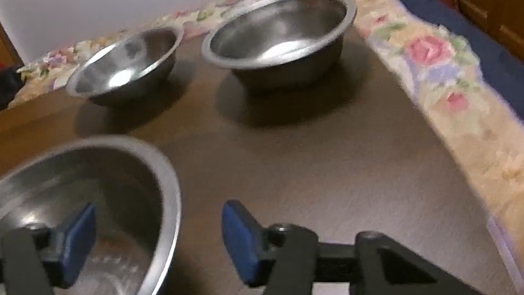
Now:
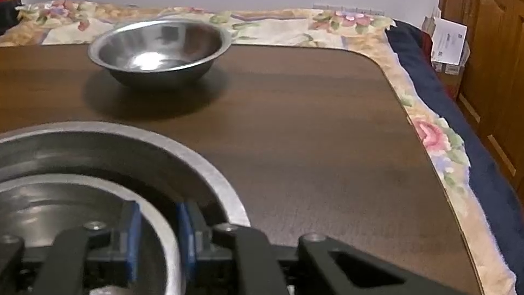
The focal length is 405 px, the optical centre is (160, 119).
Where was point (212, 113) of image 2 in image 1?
[185, 103]
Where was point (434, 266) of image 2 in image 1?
[407, 170]
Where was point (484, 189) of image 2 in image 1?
[501, 80]
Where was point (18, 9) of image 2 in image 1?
[20, 71]
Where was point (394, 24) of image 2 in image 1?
out of view
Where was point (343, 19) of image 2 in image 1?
out of view
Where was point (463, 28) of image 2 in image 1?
out of view
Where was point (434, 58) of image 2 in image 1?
out of view
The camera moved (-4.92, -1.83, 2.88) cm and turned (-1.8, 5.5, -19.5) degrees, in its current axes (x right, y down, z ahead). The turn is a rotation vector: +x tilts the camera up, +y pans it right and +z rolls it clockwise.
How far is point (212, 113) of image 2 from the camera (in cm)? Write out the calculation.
Same point in image 1: (185, 103)
Lens distortion: small
Without the rotation = (185, 103) rotated by (1.8, -5.5, 19.5) degrees = (153, 93)
Parallax in x = 153 - 212 = -59 px
Pixels from centre = 153 - 160 = -7 px
Depth = (focal length · move right - pixels from centre · move ahead) / parallax = (405 · (-4.92) - (-7) · 2.88) / (-59) = (-1992.6 - (-20.16)) / (-59) = -1972.44 / (-59) = 33.4 cm
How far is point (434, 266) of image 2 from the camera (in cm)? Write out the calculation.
Same point in image 1: (407, 170)
Lens distortion: too large to triangulate
Estimated depth ≈ 17.1 cm
